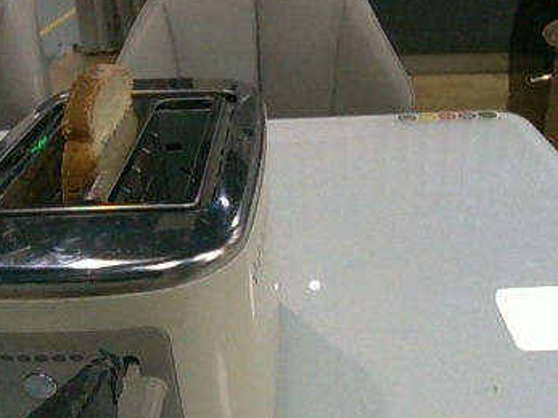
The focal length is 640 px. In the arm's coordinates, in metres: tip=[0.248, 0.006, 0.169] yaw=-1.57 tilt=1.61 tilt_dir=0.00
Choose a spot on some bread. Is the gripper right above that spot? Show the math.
Bread: pixel (97, 131)
Spot straight below the gripper: below the image
Error right in the image ≈ -0.119 m
Error up in the image ≈ 0.243 m
Image right, in the arm's axes = (cos(yaw), sin(yaw)) = (cos(-1.57), sin(-1.57)) = (0.001, -1.000)
Image up, in the arm's axes = (-sin(yaw), cos(yaw)) = (1.000, 0.001)
Move = error right × image right + error up × image up = -0.119 × (0.001, -1.000) + 0.243 × (1.000, 0.001) = (0.243, 0.119) m
Goal = tip + move = (0.248, 0.006) + (0.243, 0.119) = (0.491, 0.125) m
Distance to move = √(0.243² + 0.119²) = 0.271 m
Lined up (within 0.02 m)? 0.271 ≥ 0.02, so no
